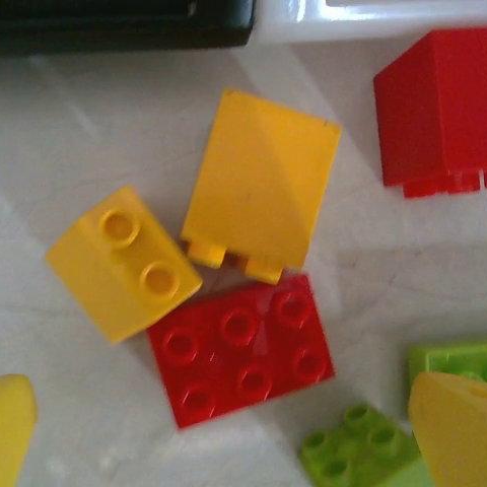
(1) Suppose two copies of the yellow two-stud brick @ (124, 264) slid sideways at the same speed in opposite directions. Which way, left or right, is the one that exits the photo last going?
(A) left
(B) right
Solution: B
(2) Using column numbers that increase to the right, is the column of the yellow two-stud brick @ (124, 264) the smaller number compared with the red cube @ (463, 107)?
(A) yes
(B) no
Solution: A
